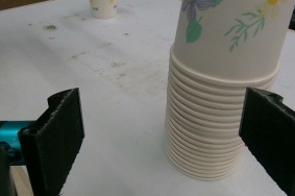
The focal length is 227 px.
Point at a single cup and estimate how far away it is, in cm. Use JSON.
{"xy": [102, 3], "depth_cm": 46.3}
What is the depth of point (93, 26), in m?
0.450
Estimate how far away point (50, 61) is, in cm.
34.4
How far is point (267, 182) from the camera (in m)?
0.191
